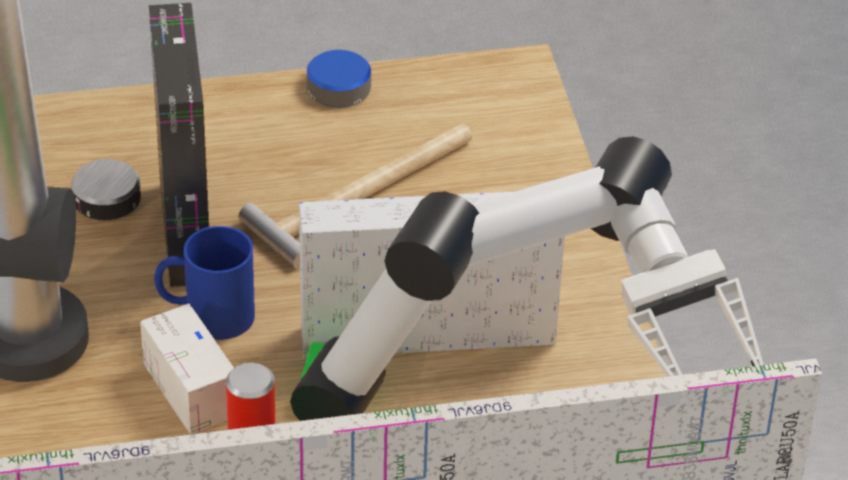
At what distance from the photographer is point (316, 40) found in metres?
4.46

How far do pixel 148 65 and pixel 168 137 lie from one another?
1575 millimetres

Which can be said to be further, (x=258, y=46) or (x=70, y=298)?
(x=258, y=46)

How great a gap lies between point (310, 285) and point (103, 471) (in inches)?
24.04

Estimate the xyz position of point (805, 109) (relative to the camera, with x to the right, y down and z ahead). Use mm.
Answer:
(664, -227, 4350)

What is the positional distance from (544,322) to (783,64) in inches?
65.01

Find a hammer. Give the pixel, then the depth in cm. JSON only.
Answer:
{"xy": [354, 190], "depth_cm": 310.6}

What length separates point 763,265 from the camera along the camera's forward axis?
405.5cm

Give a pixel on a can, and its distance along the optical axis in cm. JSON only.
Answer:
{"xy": [338, 78], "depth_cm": 324.9}

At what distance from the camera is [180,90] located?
2830 millimetres

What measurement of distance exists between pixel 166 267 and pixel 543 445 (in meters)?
0.70

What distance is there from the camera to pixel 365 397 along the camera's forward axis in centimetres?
268.7

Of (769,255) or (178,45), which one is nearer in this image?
(178,45)

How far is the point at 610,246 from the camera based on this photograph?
10.093 feet

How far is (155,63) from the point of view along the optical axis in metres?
2.87

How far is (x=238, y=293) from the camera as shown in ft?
9.52

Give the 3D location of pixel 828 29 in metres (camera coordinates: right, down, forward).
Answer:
(0.731, -0.380, 4.519)

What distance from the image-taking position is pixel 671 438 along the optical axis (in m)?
2.39

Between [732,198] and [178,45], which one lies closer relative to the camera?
[178,45]
